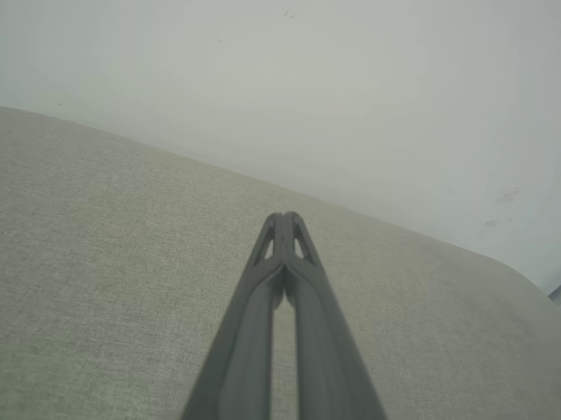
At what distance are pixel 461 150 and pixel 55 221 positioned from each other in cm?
78.9

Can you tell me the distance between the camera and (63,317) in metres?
0.194

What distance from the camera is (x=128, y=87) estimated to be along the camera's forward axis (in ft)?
1.904

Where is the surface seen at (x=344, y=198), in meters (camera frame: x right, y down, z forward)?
(0.166, -0.032, 0.734)

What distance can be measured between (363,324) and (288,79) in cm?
48.9

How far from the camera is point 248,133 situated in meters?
0.636

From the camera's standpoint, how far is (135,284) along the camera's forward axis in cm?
23.2

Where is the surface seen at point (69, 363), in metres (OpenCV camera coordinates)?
(-0.126, 0.092, 0.175)

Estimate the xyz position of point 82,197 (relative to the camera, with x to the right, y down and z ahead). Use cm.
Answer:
(-19.4, -1.3, 28.8)

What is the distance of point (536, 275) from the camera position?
0.944m

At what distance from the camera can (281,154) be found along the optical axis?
664 millimetres

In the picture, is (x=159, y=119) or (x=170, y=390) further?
(x=159, y=119)

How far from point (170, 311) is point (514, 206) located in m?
0.945

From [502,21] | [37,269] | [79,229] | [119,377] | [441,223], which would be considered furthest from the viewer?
[441,223]

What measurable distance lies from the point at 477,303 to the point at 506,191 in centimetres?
52.3

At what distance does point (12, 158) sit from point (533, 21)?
91.1 cm

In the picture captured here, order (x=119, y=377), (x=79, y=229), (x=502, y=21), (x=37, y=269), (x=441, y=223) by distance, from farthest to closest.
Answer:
(x=441, y=223), (x=502, y=21), (x=79, y=229), (x=37, y=269), (x=119, y=377)

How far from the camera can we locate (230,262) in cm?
28.9

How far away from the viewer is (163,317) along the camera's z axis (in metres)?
0.219

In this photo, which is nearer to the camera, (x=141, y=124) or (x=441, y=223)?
(x=141, y=124)

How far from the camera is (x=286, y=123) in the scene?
627 mm

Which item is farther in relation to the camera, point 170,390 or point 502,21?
point 502,21

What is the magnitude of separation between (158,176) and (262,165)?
33.1 centimetres
